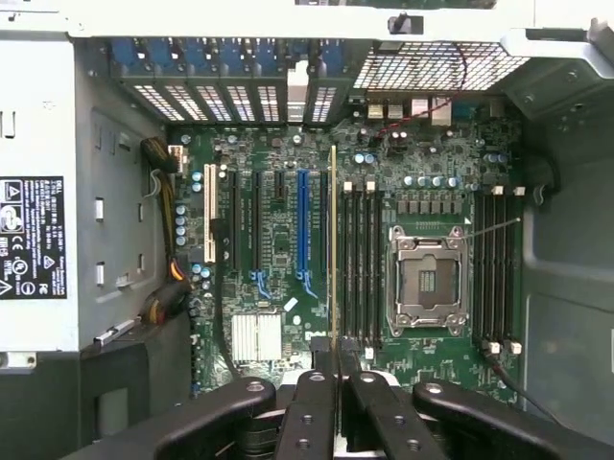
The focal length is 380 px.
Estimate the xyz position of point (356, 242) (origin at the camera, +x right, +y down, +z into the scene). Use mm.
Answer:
(46, 7, 346)

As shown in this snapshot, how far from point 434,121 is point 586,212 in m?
0.14

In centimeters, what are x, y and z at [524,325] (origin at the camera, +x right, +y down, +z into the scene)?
(20.4, 8.5, 35.0)

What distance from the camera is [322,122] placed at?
1.095 feet

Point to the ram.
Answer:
(333, 241)

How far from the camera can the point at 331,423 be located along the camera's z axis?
0.08m

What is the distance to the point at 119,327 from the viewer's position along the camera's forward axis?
244 millimetres

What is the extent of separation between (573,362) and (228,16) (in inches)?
13.45

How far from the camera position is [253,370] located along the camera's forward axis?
0.34 m

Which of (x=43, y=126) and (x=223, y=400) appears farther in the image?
(x=43, y=126)

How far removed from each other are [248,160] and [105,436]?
233mm

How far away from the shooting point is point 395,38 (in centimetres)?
19.6

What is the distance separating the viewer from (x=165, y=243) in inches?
13.19

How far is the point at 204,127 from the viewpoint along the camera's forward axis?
34.1 centimetres

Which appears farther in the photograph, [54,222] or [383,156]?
[383,156]

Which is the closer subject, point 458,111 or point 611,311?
point 611,311

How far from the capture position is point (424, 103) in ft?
1.04

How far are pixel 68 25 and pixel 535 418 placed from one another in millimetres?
250
